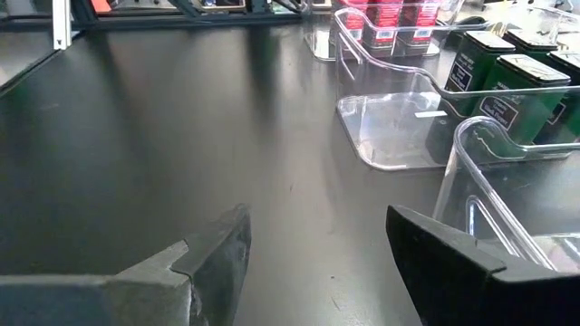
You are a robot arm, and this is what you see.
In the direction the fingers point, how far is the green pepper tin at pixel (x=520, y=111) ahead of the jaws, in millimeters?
169 millimeters
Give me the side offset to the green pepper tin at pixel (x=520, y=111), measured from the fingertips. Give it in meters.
0.195 meters to the right
